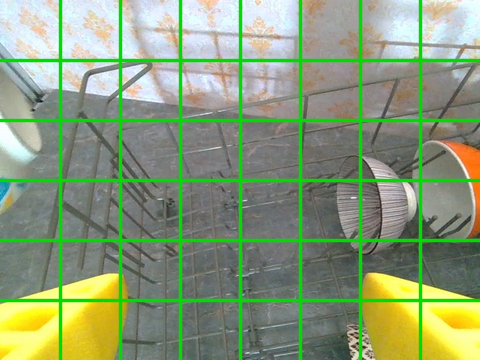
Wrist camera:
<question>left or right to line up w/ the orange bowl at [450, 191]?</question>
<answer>right</answer>
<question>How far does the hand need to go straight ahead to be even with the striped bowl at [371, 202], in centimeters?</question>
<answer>25.7</answer>
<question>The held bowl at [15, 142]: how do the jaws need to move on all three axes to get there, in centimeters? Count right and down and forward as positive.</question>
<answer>(-11.4, -2.5, 6.9)</answer>
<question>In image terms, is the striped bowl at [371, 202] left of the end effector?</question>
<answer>No.</answer>
